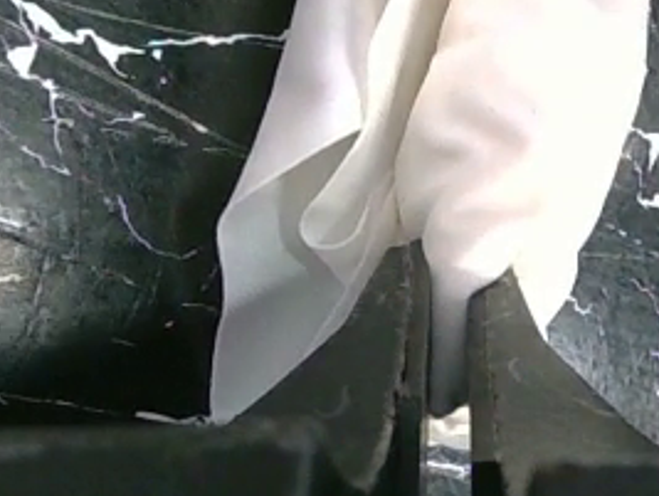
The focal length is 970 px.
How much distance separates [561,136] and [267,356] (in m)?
0.05

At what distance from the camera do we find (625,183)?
0.20 m

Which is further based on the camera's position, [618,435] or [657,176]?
[657,176]

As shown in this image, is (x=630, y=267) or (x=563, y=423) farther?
(x=630, y=267)

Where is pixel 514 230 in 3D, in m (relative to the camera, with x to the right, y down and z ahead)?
(0.026, -0.002, 0.136)

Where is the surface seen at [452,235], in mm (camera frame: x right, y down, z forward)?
(17, -2, 133)

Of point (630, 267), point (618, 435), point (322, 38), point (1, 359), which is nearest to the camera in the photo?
point (618, 435)

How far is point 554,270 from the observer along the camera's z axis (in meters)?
0.15

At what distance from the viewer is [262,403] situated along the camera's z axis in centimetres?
9.3

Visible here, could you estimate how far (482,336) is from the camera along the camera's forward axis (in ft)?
0.37

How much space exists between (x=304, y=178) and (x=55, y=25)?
0.126ft

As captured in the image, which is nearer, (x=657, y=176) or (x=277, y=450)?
(x=277, y=450)

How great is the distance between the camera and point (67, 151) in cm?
12.2

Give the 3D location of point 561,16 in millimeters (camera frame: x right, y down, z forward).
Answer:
(35, -36, 143)

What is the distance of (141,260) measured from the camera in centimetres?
12.9

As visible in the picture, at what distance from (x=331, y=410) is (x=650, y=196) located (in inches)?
5.69

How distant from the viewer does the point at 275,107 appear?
0.452ft

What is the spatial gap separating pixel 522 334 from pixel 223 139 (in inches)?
2.04

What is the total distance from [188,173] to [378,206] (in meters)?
0.03

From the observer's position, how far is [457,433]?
16.9 centimetres

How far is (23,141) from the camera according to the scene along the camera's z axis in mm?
118

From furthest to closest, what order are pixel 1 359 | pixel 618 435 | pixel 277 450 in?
pixel 1 359 → pixel 618 435 → pixel 277 450

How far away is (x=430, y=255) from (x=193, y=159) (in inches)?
1.37
